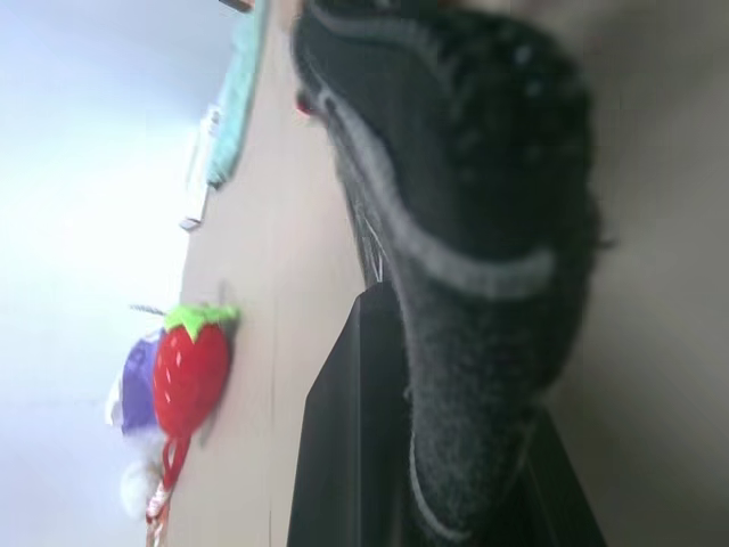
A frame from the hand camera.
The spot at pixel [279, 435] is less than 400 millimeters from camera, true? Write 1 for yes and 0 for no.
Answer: 1
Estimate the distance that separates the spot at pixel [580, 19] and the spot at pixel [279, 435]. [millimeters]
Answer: 238
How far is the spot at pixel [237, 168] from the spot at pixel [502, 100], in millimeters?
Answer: 509
